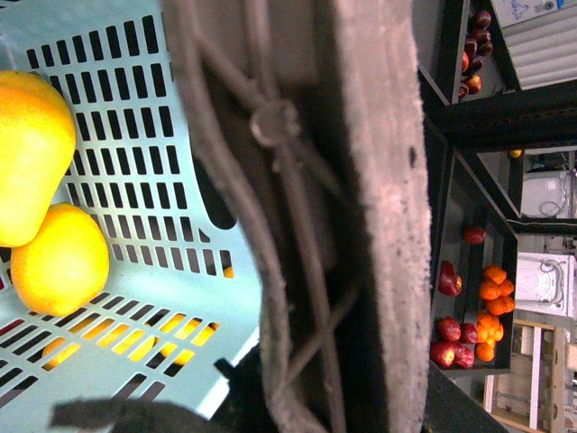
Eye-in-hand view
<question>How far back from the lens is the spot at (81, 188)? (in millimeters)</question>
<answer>About 288 millimeters</answer>
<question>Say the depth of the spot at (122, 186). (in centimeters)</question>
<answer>About 27.8 centimeters</answer>
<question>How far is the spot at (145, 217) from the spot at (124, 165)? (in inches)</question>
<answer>About 1.7 inches</answer>
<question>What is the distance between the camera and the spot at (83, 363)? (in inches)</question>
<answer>About 9.2 inches</answer>
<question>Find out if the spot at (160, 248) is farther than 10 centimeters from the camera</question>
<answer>Yes</answer>
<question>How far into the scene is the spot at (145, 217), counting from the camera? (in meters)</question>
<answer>About 0.284 meters</answer>
